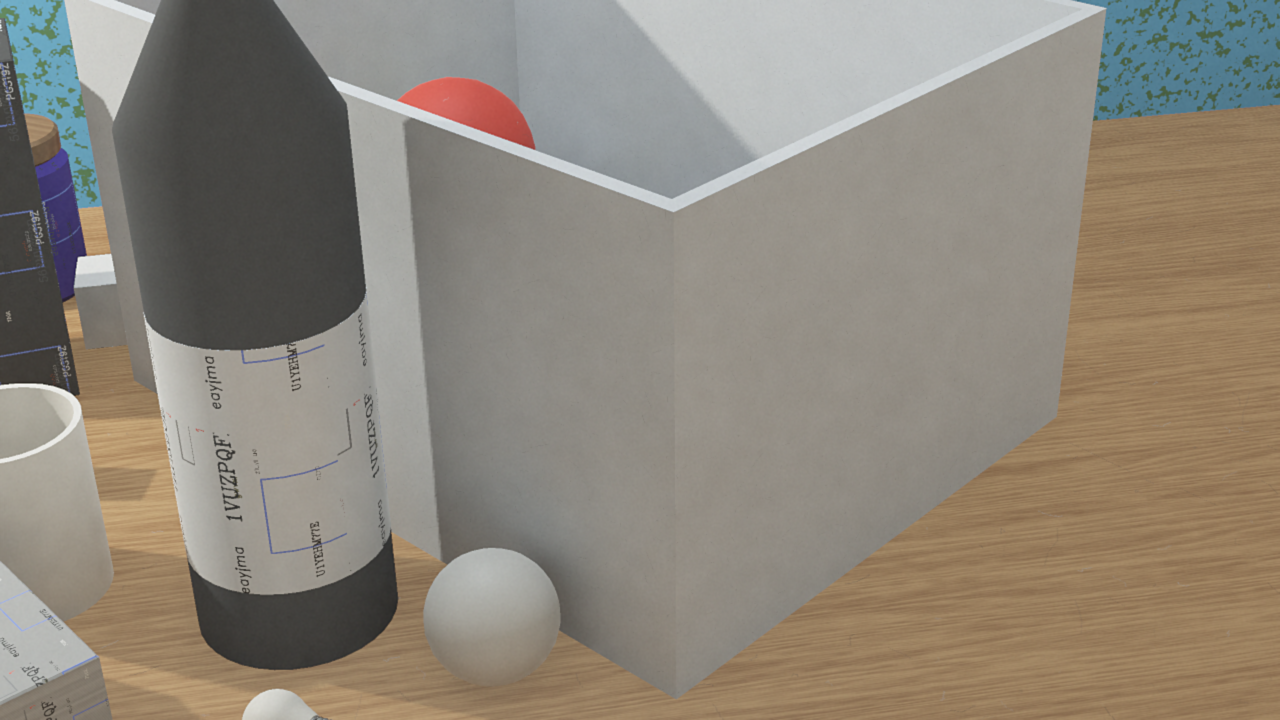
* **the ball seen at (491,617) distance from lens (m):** 0.685
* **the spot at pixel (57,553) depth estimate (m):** 0.745
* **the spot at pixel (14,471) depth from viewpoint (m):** 0.718
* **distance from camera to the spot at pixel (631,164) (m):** 1.040
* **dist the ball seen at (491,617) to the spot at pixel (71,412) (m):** 0.222
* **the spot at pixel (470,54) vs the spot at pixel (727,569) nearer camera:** spot at pixel (727,569)
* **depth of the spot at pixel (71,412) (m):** 0.761
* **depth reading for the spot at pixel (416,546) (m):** 0.806
